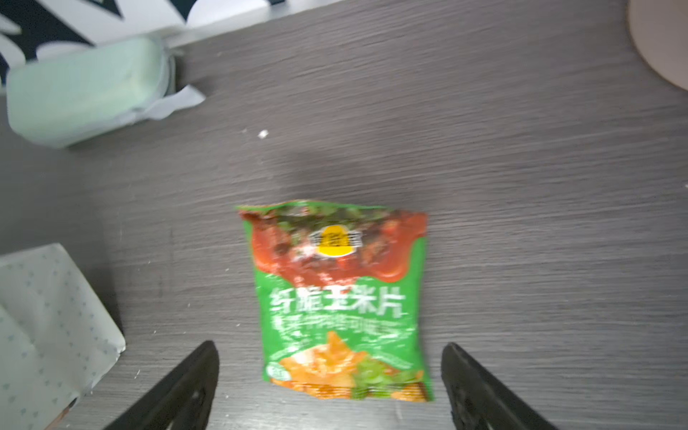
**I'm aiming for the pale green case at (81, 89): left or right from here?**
left

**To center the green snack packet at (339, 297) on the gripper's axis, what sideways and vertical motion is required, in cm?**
right: 0.8 / down: 2.9

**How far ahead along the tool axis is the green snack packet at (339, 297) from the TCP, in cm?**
5.8

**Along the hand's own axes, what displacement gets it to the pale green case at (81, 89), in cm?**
left: 23.0 / up: 8.7 / forward: 19.4

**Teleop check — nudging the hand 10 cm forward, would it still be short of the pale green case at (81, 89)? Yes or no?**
yes

